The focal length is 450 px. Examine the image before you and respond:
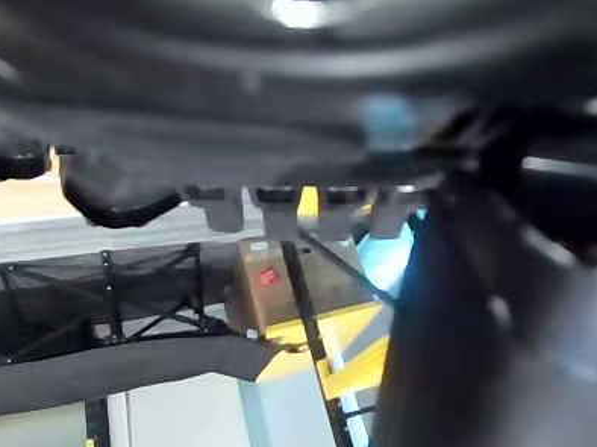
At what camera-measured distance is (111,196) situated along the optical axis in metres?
0.498

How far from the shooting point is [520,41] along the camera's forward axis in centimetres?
4.4

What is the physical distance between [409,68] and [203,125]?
22 millimetres

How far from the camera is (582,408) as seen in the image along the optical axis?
4.2 centimetres

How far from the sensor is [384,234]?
0.104 metres

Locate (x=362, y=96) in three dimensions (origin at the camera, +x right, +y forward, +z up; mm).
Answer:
(6, 48, 13)

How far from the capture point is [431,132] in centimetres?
5.0

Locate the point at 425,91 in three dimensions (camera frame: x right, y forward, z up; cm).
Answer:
(1.3, 4.7, 1.3)

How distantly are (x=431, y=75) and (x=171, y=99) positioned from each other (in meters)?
0.026

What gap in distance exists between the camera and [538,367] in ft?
0.142

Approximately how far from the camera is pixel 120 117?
0.173 ft

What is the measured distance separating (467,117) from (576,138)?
0.011 meters

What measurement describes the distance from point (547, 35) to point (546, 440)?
1.52 inches

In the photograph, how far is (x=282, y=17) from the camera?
0.146 feet

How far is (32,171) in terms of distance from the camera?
1.401 feet

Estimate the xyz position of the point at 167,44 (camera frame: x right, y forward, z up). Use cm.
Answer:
(-1.3, 4.7, 1.7)

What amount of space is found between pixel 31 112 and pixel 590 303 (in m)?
0.062
